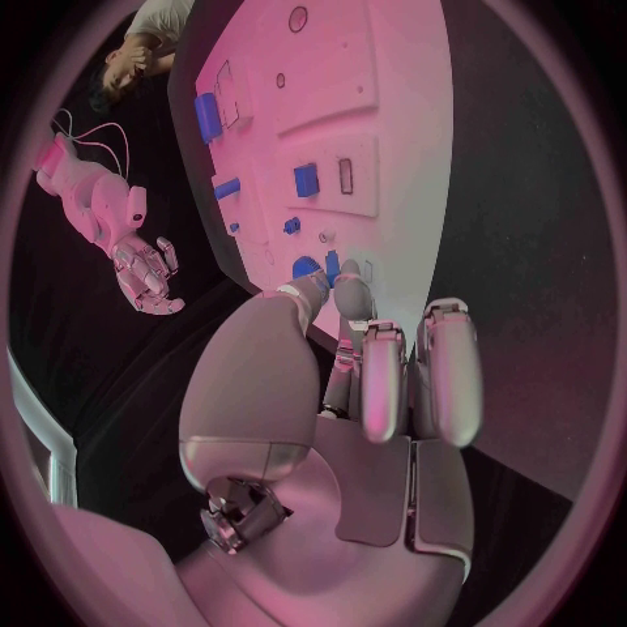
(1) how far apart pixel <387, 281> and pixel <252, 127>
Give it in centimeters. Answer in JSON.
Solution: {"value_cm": 21.0}
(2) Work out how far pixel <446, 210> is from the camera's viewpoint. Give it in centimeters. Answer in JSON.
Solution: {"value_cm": 9.2}
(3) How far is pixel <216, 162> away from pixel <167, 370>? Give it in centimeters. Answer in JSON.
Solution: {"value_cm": 71.2}
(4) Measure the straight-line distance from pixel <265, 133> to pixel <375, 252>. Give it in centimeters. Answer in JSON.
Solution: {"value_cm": 16.1}
